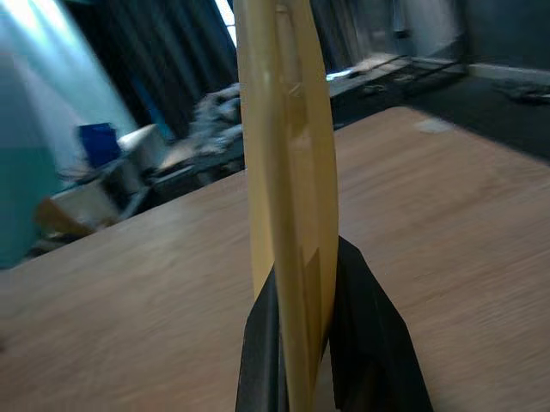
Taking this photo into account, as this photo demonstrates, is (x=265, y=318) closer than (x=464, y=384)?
Yes

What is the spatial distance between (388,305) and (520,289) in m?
0.158

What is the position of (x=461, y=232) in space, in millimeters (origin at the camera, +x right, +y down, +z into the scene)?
(128, 21, 240)

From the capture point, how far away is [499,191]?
262 millimetres

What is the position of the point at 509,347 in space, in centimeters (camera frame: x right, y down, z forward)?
(10.8, 6.7, 16.2)

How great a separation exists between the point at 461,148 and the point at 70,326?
426 millimetres

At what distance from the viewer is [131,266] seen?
0.410m

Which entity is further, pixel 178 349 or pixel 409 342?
pixel 178 349

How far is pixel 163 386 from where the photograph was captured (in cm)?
23.2

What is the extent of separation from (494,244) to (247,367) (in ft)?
0.688

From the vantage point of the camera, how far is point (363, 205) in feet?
1.047

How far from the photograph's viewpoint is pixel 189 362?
24.2 cm

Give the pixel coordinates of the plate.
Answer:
(287, 197)

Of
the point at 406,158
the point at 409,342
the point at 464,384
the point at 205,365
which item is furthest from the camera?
the point at 406,158

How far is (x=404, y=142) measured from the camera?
41.3 cm

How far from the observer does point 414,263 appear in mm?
232

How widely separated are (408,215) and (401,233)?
23 mm

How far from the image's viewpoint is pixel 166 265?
378 mm
